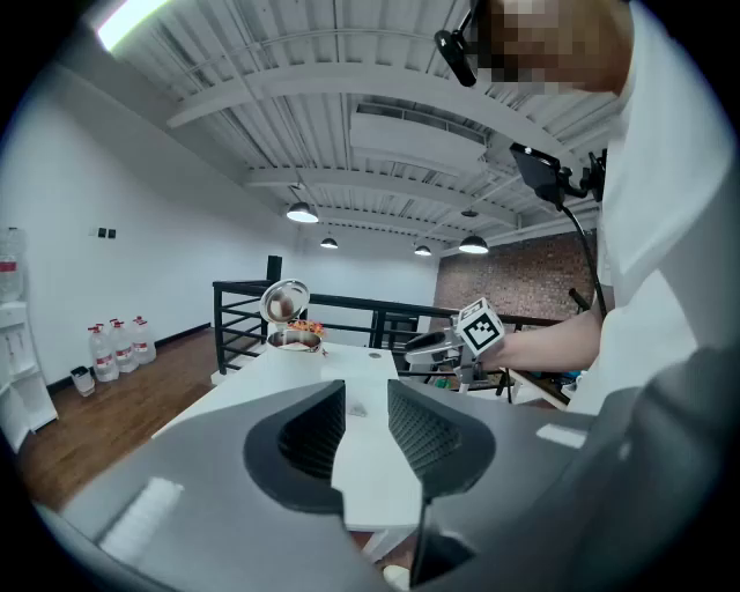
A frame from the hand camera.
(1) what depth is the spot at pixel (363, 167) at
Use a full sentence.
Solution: The spot at pixel (363, 167) sits 2.50 m from the camera.
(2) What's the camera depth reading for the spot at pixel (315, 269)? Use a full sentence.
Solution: From where the picture was taken, the spot at pixel (315, 269) is about 5.40 m away.
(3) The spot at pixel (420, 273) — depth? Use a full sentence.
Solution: The spot at pixel (420, 273) lies at roughly 5.55 m from the camera.
